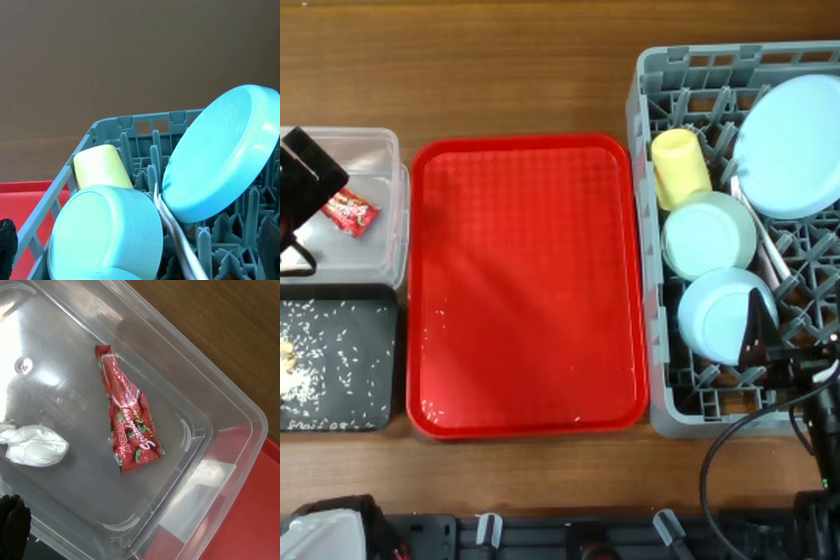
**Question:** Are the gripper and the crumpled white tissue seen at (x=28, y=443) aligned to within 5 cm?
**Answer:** no

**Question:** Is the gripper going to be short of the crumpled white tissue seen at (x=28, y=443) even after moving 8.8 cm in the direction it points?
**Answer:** yes

